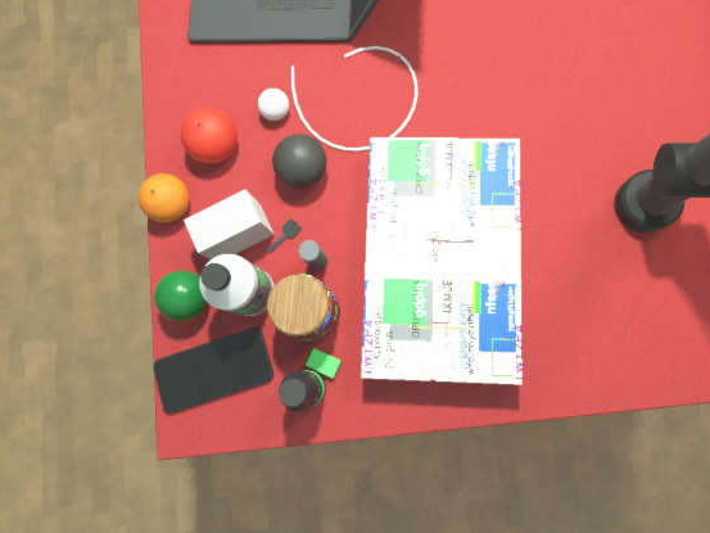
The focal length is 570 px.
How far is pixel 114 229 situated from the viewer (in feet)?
5.421

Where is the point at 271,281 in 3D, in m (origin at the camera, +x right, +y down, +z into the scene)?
(-0.110, 0.020, 0.752)

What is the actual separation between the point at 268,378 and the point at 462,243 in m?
0.301

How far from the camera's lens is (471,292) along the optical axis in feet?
2.224

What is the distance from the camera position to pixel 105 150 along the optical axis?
169.7 cm

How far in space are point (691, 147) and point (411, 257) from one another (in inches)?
12.56

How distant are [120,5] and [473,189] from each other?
1565mm

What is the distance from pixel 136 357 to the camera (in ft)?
5.191

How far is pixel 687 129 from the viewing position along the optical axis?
739 millimetres

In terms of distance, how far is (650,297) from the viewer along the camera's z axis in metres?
0.709

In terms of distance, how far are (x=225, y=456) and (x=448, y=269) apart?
42.14 inches

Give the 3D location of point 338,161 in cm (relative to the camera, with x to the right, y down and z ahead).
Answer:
(-2.3, -14.5, 78.1)

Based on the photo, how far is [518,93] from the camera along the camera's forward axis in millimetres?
771

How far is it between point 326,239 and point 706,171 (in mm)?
443

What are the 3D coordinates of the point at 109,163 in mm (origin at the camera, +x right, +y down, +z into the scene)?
(-726, -304, 1689)

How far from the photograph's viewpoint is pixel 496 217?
2.263 ft

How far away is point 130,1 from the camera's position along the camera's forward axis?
177.4cm

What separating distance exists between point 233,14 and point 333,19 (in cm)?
14.7
